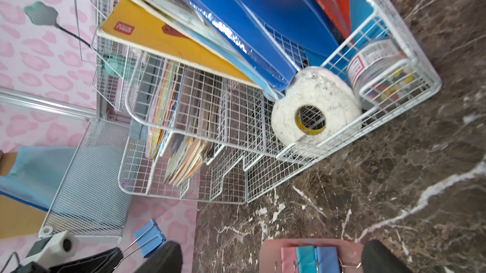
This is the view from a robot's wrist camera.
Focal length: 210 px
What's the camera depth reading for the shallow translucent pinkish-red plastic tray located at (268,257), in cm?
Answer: 32.3 centimeters
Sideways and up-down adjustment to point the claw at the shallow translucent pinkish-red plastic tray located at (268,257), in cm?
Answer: 0.1 centimeters to the left, 21.5 centimeters down
